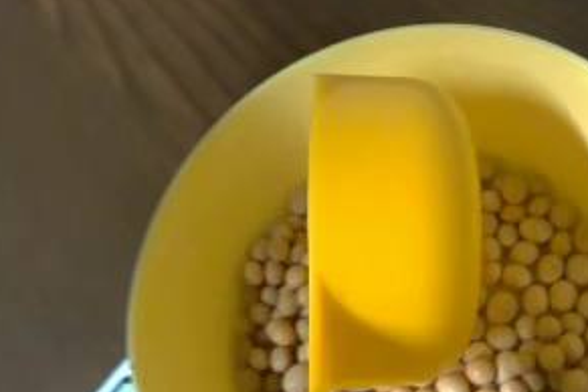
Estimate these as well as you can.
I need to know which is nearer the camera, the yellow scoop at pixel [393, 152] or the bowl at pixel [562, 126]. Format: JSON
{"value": "yellow scoop"}
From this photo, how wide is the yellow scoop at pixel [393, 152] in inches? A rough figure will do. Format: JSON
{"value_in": 1}
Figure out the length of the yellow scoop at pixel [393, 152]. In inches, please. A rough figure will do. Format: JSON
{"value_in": 2}
